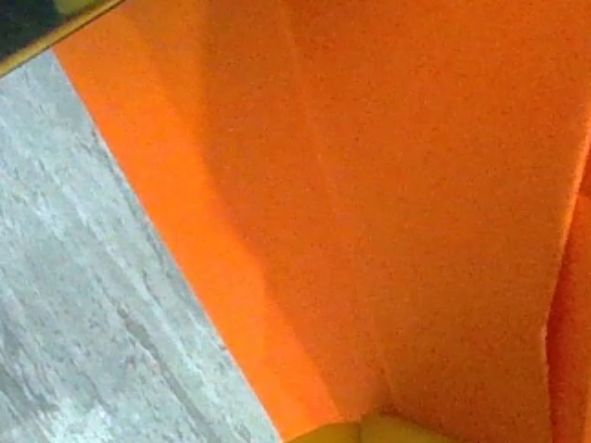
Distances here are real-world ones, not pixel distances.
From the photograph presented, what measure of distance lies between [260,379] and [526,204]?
0.059 m

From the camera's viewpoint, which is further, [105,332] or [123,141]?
[105,332]

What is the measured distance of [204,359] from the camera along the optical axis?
0.125m

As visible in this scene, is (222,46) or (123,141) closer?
(222,46)

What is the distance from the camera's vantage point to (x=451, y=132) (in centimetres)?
6.9

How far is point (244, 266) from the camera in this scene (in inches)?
4.10

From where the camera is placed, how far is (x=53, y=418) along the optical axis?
194 millimetres

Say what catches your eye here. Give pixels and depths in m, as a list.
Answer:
- creased paper (482, 112): 0.065 m

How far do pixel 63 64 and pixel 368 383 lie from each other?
0.077m

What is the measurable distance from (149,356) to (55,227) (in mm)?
35

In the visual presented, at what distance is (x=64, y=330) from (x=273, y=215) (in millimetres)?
91

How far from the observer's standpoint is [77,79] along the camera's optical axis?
4.85 inches

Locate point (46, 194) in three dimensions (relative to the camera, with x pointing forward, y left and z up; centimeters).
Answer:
(15.1, 5.1, 0.6)

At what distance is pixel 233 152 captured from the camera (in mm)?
97

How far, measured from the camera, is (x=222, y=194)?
4.04 inches

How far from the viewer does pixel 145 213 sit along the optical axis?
123 millimetres

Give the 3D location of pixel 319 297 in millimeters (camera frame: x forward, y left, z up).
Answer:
(93, -3, -10)

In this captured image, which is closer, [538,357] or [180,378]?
[538,357]
